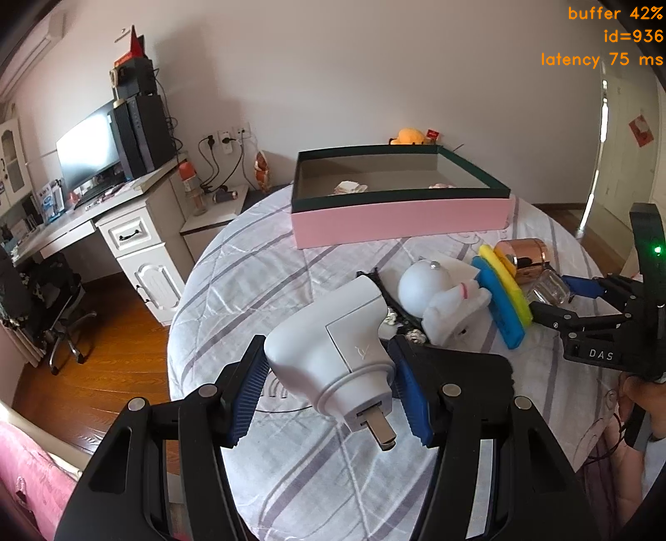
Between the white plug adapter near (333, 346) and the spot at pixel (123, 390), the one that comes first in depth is the white plug adapter near (333, 346).
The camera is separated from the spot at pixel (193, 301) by 9.3 inches.
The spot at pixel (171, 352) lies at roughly 7.8 inches from the camera.
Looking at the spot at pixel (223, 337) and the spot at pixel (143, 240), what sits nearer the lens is the spot at pixel (223, 337).
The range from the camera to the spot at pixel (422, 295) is 7.0 inches.
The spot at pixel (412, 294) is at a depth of 7.2 inches.
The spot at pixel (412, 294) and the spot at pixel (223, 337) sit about 6.1 inches from each other.
